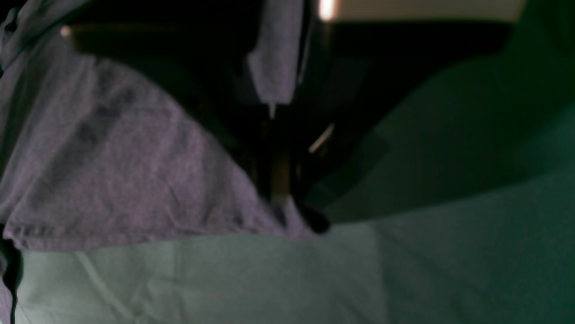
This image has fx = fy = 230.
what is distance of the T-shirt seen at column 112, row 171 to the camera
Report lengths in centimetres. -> It's 19.7 cm away.
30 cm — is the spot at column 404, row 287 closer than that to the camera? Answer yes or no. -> Yes.
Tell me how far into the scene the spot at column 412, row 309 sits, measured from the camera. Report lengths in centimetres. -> 11.4 cm, roughly.
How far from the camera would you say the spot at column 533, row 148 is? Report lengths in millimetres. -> That's 103 mm.
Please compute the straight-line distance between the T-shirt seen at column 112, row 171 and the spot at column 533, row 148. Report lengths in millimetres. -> Approximately 268 mm.
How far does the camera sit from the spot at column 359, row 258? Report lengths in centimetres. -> The depth is 12.3 cm.
